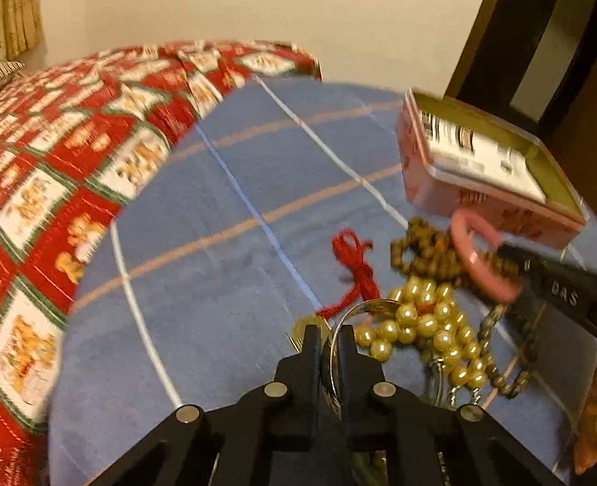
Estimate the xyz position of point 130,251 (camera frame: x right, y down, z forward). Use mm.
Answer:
(-102, 4, 151)

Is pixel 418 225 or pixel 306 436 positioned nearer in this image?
pixel 306 436

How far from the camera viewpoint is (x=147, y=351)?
119 mm

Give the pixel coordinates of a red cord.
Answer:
(355, 265)

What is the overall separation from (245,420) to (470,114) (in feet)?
1.162

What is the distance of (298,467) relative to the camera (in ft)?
0.322

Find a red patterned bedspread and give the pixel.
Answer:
(22, 195)

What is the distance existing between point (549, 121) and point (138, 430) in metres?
3.613

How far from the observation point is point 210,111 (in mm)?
250

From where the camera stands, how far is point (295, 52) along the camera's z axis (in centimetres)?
48.1

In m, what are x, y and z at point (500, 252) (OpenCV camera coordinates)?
(0.140, 0.005, 0.162)

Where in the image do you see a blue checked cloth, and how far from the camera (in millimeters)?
(230,218), 178 millimeters

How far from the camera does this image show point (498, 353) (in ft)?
0.458

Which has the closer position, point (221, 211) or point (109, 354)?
point (109, 354)

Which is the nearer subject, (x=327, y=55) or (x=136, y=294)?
(x=136, y=294)

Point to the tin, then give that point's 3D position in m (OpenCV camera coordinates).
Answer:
(434, 172), at (0.095, -0.051, 0.181)

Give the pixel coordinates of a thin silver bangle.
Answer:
(360,311)

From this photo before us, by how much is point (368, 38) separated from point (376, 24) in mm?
83

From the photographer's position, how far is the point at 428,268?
158mm

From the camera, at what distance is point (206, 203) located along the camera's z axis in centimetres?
18.2

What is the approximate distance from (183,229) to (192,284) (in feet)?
0.129

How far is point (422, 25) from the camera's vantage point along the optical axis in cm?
90.5

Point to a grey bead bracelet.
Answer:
[508, 381]
